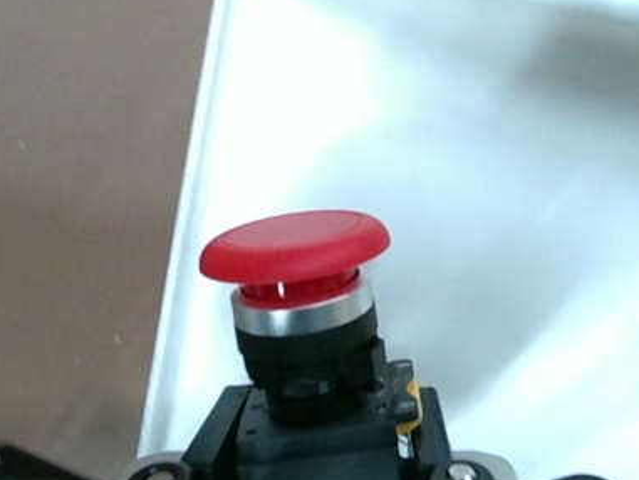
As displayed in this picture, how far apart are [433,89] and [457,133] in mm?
20

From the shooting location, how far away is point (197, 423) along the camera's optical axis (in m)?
0.313

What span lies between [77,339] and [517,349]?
227mm

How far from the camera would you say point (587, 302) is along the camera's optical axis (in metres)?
0.254

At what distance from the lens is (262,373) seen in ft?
0.450

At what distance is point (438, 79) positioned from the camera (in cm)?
24.9

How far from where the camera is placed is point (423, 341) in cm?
27.9

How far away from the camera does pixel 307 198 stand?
0.271 meters

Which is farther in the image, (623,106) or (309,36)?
(309,36)

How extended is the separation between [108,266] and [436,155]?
0.183 m

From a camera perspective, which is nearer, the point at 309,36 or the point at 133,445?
the point at 309,36

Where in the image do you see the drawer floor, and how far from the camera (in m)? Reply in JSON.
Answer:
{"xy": [586, 213], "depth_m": 0.245}

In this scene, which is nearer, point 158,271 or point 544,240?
point 544,240

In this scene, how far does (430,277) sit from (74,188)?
0.182m

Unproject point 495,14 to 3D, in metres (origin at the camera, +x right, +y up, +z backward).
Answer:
(0.069, 0.089, -0.244)

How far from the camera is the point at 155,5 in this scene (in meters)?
0.305

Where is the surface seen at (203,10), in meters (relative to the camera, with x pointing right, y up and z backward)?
(-0.055, 0.108, -0.303)

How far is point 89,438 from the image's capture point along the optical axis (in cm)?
37.6
